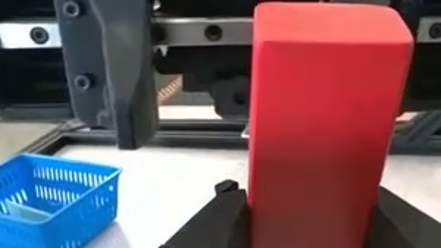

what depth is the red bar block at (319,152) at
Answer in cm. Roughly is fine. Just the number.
9
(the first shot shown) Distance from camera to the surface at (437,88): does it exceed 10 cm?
yes
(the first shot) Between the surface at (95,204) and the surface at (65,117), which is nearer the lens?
surface at (65,117)
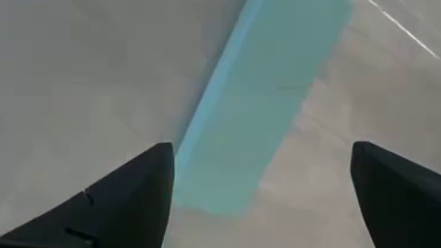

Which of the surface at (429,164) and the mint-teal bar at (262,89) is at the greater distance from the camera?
surface at (429,164)
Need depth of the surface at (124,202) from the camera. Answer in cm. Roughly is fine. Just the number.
7
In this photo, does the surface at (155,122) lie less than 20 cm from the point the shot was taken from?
yes
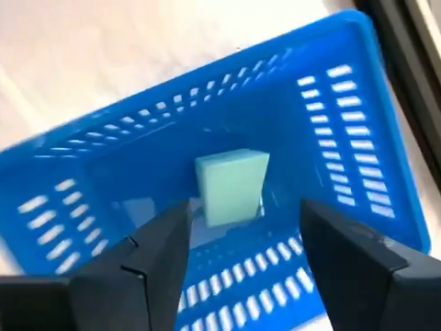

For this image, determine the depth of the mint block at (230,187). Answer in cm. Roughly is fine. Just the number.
15
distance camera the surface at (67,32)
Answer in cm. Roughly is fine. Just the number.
16
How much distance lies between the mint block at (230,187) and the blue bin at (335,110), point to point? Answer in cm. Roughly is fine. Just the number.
7
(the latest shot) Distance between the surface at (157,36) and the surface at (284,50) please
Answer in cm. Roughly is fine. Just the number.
8
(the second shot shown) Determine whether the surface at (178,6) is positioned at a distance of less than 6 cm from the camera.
no
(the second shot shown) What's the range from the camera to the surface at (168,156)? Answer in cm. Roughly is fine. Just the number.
10
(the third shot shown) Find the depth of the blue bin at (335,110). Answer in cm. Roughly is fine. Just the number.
15
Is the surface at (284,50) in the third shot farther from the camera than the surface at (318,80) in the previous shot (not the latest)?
no
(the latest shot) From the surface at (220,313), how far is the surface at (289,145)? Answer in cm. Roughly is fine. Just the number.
10
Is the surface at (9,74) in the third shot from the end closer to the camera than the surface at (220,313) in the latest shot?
no
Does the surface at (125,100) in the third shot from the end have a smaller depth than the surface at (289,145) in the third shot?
yes
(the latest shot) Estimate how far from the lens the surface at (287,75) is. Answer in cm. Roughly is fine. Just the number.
16
